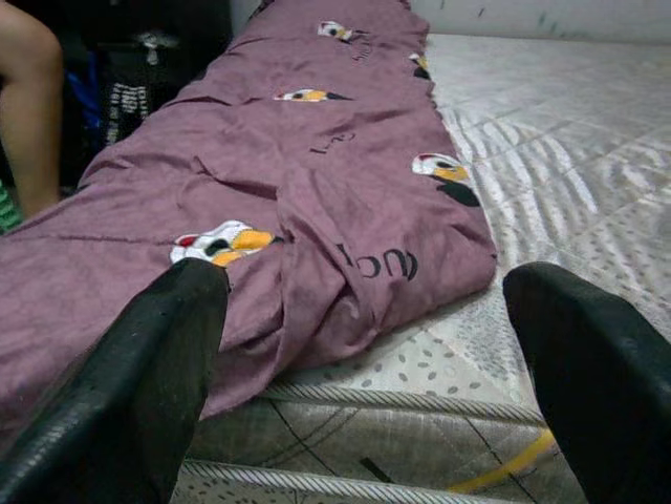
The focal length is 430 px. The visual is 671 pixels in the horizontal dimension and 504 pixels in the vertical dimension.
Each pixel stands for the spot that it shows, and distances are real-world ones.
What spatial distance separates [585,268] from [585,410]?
0.424 metres

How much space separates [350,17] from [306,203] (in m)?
1.028

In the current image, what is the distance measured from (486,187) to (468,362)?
0.301 metres

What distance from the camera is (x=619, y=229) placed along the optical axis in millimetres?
496

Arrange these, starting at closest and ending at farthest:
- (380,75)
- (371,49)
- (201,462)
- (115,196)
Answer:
(201,462) < (115,196) < (380,75) < (371,49)

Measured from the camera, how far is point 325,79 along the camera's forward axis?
2.824 feet

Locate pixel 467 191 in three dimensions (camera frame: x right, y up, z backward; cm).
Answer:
(15.7, 6.9, -51.6)

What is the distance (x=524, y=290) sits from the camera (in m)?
0.095

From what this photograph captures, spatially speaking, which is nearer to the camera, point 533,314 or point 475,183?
point 533,314

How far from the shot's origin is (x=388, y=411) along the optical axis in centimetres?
30.9

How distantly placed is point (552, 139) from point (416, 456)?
1.959 feet

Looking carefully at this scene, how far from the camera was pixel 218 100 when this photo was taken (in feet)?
2.522

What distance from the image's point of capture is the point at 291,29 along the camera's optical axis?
43.46 inches

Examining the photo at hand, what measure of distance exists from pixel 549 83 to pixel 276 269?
0.919 metres

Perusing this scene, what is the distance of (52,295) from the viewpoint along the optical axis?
1.144ft

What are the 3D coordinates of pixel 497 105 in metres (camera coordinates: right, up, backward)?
(0.311, 0.279, -0.829)

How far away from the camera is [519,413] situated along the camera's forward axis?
0.307 metres

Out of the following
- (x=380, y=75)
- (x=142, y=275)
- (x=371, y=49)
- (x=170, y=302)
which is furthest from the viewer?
(x=371, y=49)

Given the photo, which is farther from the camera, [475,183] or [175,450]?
[475,183]

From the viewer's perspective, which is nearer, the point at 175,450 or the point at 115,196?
the point at 175,450

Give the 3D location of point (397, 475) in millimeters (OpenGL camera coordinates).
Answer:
(44, -166, -314)

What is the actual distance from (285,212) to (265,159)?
237mm

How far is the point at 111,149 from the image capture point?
60.0 centimetres
